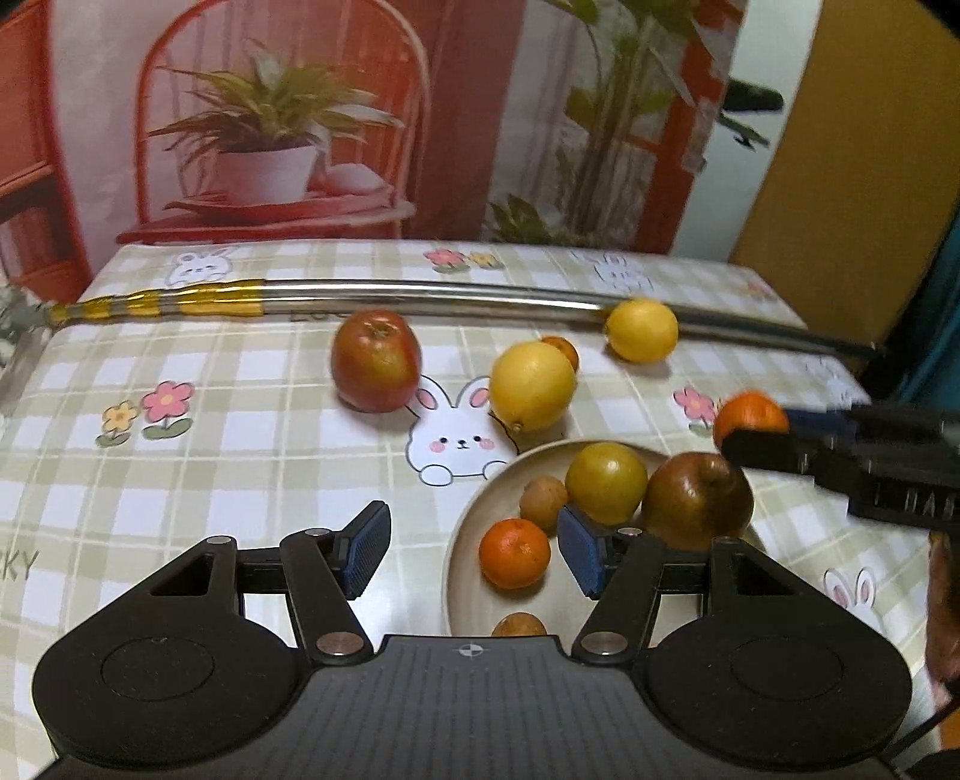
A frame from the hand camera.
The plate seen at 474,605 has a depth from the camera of 20.5 cm.
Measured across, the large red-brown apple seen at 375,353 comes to 5.6 cm.
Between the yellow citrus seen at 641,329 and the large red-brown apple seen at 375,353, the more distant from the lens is the yellow citrus.
